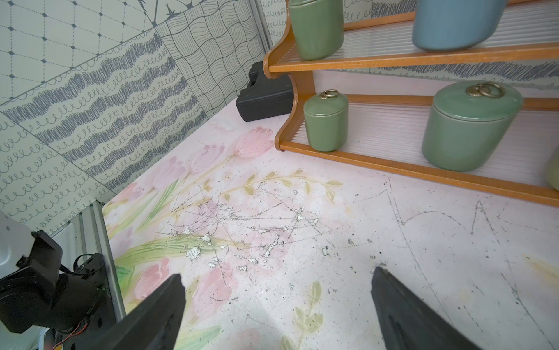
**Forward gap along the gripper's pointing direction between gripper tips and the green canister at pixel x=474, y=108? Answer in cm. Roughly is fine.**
Something like 17 centimeters.

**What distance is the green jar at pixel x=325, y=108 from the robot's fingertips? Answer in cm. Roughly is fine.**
27 centimeters away.

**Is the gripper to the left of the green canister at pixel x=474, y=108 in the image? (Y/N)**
Y.

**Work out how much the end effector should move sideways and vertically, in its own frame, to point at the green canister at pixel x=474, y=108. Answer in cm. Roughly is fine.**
The alignment correction needed for the green canister at pixel x=474, y=108 in the gripper's frame is 22 centimeters to the right and 5 centimeters up.

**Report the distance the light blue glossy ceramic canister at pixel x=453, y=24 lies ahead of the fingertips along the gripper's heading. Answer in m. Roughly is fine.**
0.17 meters or so.

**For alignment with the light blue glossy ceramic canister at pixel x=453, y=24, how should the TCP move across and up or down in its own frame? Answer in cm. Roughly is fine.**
You'd move 17 centimeters to the right and 12 centimeters up.

